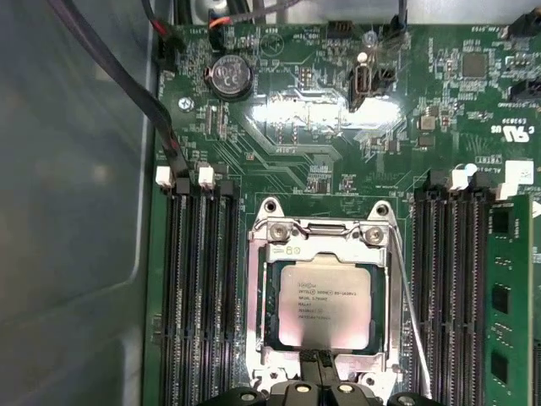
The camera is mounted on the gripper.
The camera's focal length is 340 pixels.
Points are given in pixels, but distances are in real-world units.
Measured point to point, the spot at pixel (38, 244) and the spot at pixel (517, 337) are 17.9 cm apart.
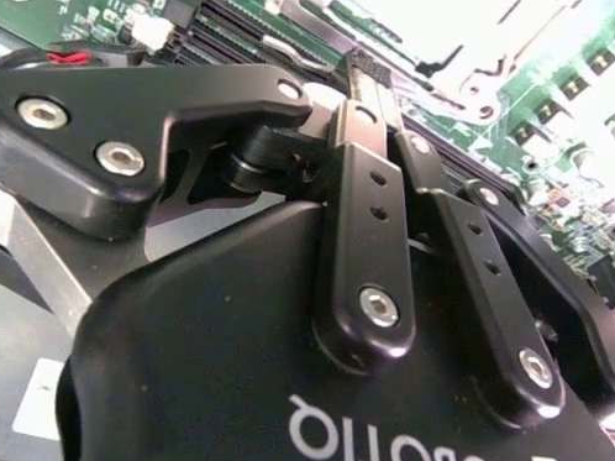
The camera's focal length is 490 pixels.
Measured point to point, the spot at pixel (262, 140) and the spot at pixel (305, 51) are 6.7 cm apart.
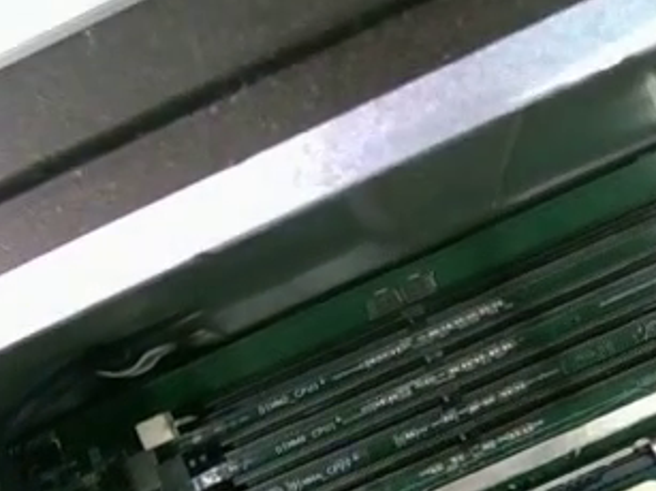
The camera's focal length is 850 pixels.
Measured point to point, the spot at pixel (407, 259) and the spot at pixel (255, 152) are 14.6 cm apart.
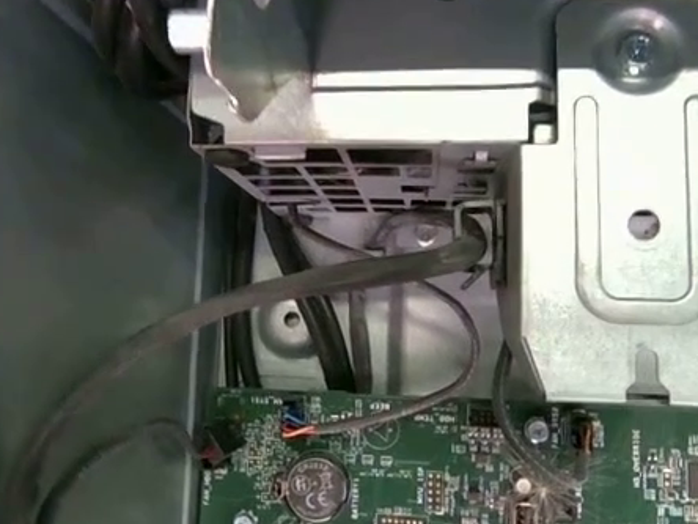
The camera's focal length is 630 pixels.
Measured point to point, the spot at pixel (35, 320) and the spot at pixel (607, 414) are 16.6 cm apart.
